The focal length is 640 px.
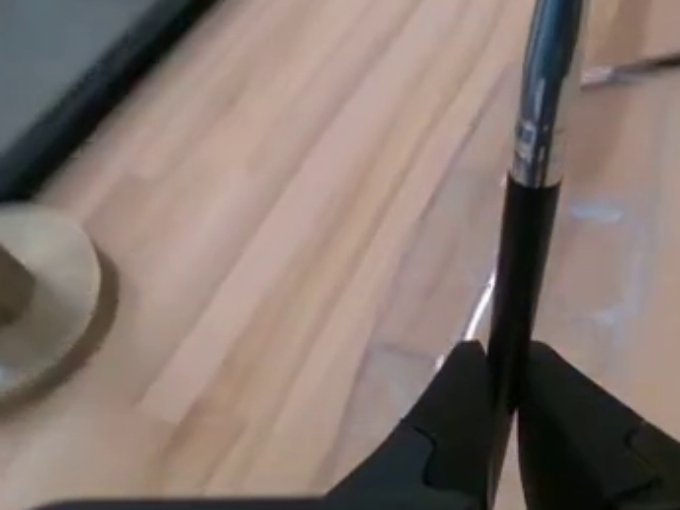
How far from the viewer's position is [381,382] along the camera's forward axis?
257 millimetres

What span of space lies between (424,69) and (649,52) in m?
0.12

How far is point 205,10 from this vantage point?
0.43m

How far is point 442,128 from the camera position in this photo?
326 millimetres

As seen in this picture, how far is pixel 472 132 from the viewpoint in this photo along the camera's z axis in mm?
320

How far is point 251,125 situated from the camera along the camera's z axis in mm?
362

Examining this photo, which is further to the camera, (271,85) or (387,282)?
(271,85)

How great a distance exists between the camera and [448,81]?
0.34 m

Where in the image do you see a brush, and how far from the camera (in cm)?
(537, 125), 8.3 cm

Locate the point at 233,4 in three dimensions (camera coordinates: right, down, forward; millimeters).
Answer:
(-66, -162, 431)

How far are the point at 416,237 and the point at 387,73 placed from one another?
11.6 cm

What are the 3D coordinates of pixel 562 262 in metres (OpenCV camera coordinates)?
(0.096, 0.003, 0.265)

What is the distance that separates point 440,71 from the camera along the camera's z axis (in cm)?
35.0

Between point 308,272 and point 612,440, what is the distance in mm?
235

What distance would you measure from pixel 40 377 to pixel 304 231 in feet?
0.41

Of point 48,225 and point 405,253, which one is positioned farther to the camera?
point 48,225

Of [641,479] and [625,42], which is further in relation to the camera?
[625,42]

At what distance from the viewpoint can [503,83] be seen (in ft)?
1.09
